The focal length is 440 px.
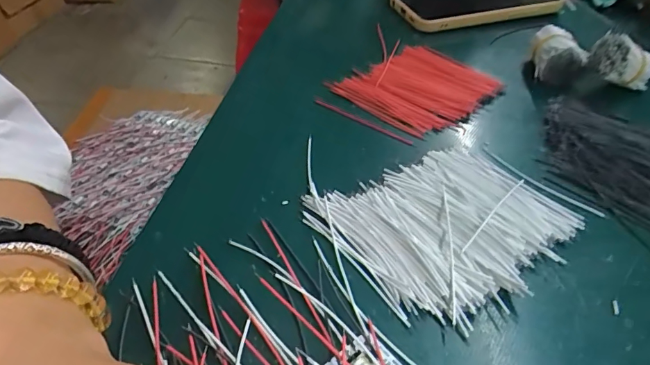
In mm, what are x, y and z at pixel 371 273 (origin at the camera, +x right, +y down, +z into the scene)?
(23, 45, 220)

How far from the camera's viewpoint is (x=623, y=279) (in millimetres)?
223

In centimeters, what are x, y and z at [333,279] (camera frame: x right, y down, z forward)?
(0.4, 4.8, 21.7)

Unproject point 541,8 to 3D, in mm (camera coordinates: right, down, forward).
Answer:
(223, -180, 452)

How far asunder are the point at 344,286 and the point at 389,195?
0.06 metres

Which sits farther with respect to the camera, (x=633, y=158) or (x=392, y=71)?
(x=392, y=71)

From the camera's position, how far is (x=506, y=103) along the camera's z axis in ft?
1.13

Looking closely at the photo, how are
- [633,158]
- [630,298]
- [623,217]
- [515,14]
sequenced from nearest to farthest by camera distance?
[630,298] < [623,217] < [633,158] < [515,14]

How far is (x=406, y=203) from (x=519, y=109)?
0.15 meters

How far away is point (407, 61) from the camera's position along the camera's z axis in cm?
37.3

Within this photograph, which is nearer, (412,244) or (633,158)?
(412,244)

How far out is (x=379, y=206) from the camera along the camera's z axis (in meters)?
0.25

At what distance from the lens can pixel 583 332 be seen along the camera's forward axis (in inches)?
7.98

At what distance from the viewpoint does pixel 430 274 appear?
21.5cm

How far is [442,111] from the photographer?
1.077 feet

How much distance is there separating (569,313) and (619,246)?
6.0 centimetres

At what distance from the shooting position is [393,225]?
0.779 feet

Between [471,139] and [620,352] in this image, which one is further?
[471,139]

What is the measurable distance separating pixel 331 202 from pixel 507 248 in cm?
9.6

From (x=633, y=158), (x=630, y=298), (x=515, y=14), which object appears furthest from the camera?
(x=515, y=14)

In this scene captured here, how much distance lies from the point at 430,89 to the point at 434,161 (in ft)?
0.31

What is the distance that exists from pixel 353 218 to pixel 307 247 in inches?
1.22

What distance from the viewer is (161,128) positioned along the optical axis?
745 millimetres
